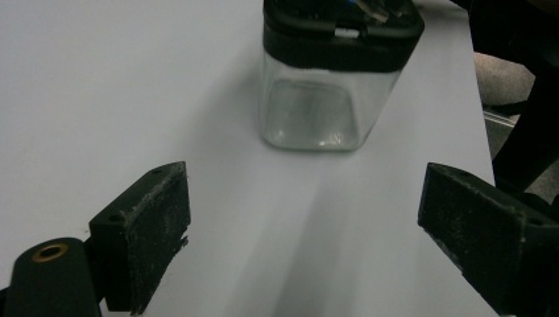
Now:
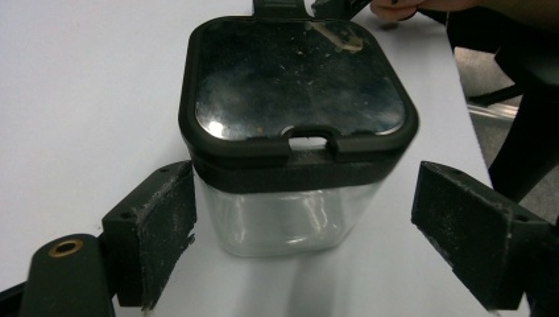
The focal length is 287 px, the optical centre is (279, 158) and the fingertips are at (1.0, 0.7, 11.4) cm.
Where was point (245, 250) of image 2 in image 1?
[280, 142]
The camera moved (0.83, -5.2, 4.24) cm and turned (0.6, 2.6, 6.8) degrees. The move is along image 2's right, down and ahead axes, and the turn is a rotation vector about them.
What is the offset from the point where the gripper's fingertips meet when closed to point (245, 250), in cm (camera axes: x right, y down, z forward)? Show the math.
Same point in image 1: (280, 142)
Lens distortion: small
With the camera's turn undone = (280, 142) rotated by (-0.6, -2.6, -6.8) degrees = (265, 146)
Shift in y = 146 − 250 = -104 px
Pixels from centre = 146 − 158 = -12 px
Depth = (focal length × move down − pixels from centre × move ahead) ÷ shift = (287 × (-5.2) − (-12) × 4.24) ÷ (-104) = (-1492.4 − (-50.88)) ÷ (-104) = -1441.52 ÷ (-104) = 13.9 cm
Right of the camera = (x − centre x) × depth ÷ focal length = (245 − 279) × 13.9 ÷ 287 = -1.6 cm
Down from the camera = (y − centre y) × depth ÷ focal length = (250 − 158) × 13.9 ÷ 287 = 4.5 cm
From the fingertips = (right, down, depth) − fingertips = (-1.6, 4.5, 13.9) − (1.0, 0.7, 11.4) = (-2.6, 3.8, 2.5) cm
Between the fingers? no
